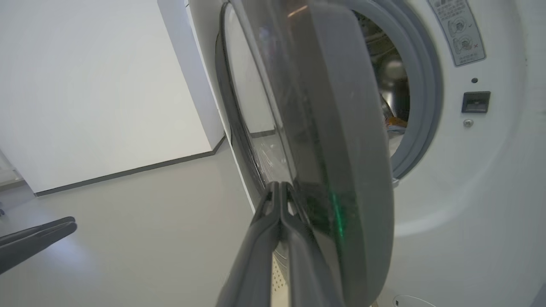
the grey gasket seen at (426,85) depth estimate:
21.5 cm.
pixel (474,76) distance to camera:
18.6 cm.
pixel (458,209) camera depth:
23.4 cm.
pixel (178,105) distance from lens:
140.7 cm.
pixel (482,13) distance from viewpoint:
16.3 cm.
